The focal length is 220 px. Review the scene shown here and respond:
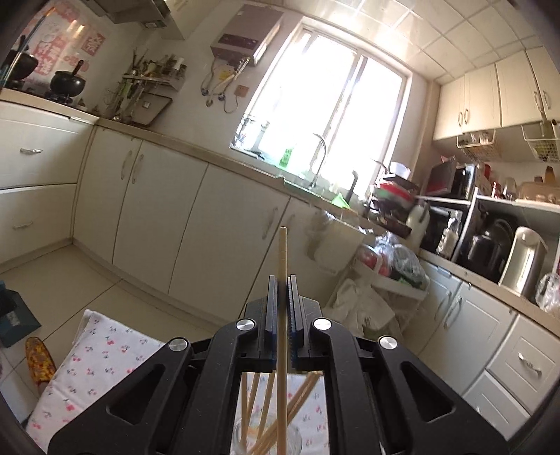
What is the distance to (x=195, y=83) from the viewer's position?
4.012ft

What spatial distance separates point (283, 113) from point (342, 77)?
630 mm

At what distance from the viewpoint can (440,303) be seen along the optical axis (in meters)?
0.704

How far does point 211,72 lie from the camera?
1.211 metres

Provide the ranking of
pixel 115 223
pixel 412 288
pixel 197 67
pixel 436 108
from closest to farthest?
pixel 412 288 → pixel 115 223 → pixel 197 67 → pixel 436 108

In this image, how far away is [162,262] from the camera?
0.911 metres

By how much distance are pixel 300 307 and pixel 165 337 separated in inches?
37.51

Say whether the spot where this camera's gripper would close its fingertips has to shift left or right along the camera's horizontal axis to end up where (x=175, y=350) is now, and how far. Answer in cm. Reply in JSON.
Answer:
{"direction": "left", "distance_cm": 3.6}

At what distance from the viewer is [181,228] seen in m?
0.887

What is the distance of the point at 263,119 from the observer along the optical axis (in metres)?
1.415

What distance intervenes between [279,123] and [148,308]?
4.691 ft

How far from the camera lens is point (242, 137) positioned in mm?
1399

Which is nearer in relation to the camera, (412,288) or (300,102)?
(412,288)

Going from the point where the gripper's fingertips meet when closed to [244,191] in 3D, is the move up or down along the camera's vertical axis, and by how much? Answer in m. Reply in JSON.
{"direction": "up", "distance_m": 0.183}

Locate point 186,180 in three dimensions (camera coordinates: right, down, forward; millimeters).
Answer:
(-393, -204, 851)

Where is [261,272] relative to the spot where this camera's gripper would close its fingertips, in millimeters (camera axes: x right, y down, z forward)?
(-73, 162, 811)

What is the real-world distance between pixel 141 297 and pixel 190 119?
1178 mm

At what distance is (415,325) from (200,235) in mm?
1069

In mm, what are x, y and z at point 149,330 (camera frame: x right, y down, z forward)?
(-570, 454, 748)

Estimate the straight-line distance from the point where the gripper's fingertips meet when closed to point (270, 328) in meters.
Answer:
0.049

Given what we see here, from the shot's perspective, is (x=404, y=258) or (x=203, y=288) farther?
(x=203, y=288)

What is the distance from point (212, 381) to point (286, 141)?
1.552 meters

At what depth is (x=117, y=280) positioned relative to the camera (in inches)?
35.36

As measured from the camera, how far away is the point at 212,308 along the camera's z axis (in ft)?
3.170

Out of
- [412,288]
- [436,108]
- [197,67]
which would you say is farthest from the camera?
[436,108]

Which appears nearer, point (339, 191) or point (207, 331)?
point (207, 331)

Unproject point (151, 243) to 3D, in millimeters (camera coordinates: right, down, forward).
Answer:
(-598, 71, 890)
